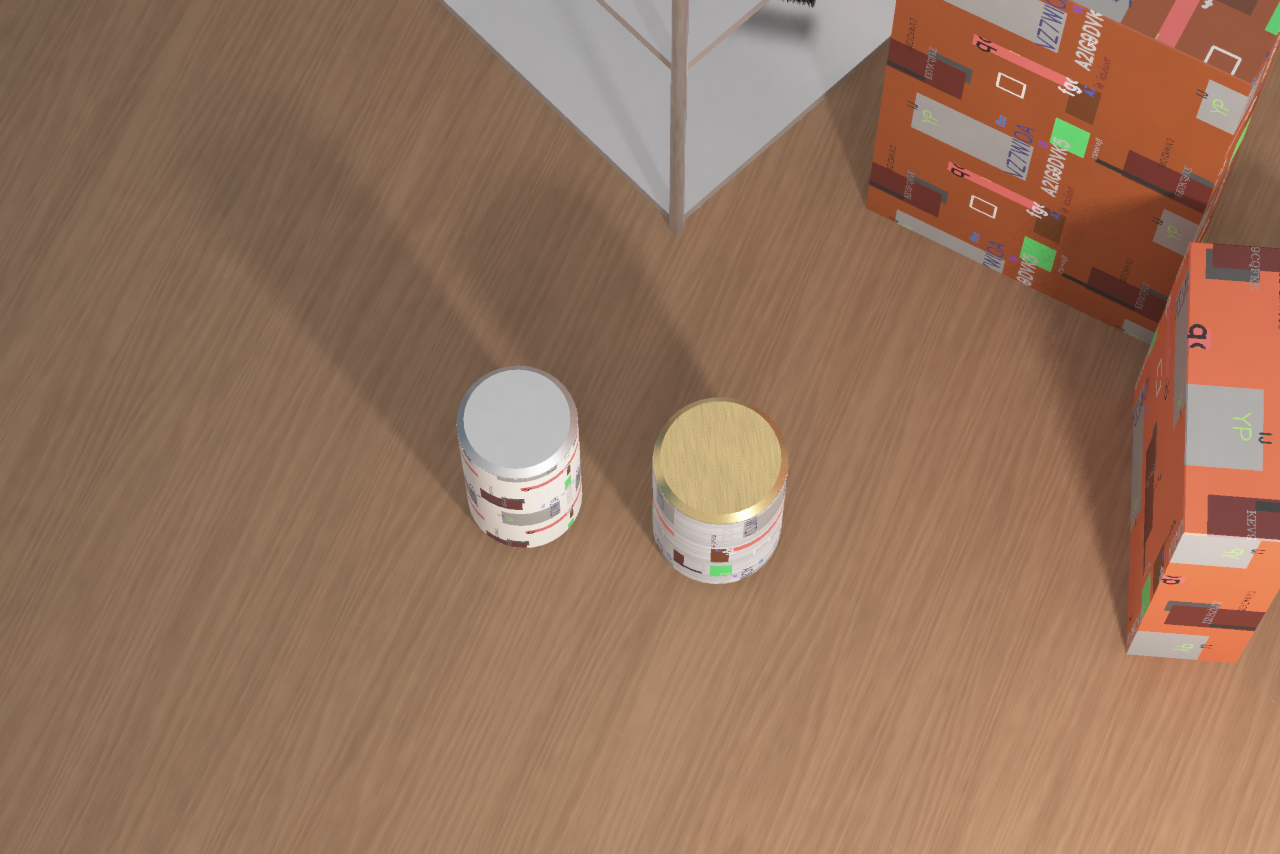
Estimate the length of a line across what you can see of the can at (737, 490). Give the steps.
True span: about 7.2 cm
Edges: (653, 490), (785, 490)
Span in the image = 785 - 653 = 132 px
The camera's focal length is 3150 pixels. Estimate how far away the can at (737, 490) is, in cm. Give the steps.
Distance = focal length * true span / span in the image = 3150 * 7.2 / 132 = 171.8 cm
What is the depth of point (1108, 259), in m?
1.786
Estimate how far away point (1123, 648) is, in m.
1.786
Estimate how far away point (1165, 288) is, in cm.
178.1
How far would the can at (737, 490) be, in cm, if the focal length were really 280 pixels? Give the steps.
Distance = focal length * true span / span in the image = 280 * 7.2 / 132 = 15.3 cm
